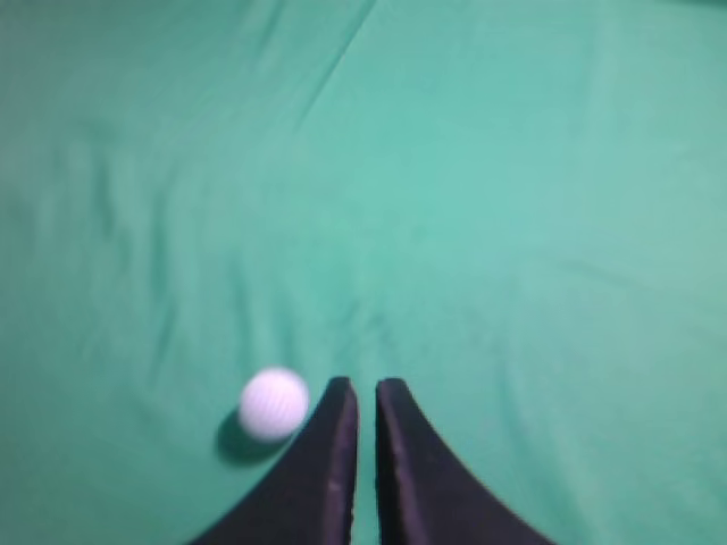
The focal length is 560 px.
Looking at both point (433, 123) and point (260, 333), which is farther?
point (433, 123)

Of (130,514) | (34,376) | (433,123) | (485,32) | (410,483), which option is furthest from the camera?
(485,32)

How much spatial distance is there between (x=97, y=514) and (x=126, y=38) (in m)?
0.422

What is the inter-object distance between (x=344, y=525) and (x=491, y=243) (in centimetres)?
33.5

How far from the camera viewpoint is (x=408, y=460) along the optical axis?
83 millimetres

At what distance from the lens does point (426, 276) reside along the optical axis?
1.252ft

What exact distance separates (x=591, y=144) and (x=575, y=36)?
0.407 ft

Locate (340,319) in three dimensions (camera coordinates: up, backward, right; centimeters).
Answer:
(-4.4, -36.9, -1.7)

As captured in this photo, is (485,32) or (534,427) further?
(485,32)

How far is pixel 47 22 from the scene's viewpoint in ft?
1.832

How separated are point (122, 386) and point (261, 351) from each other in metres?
0.089

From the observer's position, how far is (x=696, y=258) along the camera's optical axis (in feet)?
1.232

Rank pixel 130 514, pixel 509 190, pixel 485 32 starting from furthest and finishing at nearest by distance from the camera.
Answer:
1. pixel 485 32
2. pixel 509 190
3. pixel 130 514

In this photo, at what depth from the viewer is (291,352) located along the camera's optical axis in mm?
360

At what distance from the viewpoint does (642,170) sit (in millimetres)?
415

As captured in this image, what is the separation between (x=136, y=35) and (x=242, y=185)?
0.224 m

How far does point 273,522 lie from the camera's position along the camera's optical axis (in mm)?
65

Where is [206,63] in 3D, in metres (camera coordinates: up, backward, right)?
(0.173, -0.510, -0.145)

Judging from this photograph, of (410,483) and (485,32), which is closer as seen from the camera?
(410,483)

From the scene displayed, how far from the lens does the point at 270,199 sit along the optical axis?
42.5 cm

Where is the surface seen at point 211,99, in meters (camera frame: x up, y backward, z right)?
(0.133, -0.486, -0.134)

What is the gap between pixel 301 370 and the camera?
35.3 centimetres

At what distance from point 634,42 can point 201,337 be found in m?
0.430
